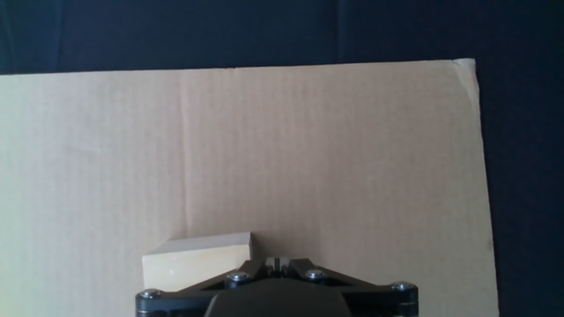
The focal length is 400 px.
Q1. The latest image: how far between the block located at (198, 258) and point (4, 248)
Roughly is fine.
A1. 15 centimeters

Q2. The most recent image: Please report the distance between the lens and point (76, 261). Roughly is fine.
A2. 28 centimeters

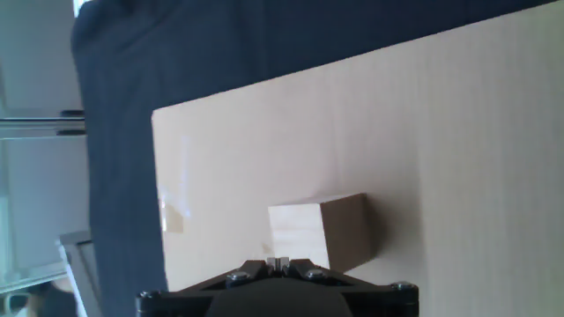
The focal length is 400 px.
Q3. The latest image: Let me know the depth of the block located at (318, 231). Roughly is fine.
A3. 30 centimeters

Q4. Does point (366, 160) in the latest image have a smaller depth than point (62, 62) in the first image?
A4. No

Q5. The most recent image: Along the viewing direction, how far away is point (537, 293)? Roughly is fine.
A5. 27 centimeters

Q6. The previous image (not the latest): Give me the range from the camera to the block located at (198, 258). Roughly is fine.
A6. 22 centimeters

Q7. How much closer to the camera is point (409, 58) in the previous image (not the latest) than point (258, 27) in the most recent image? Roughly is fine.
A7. 9 centimeters

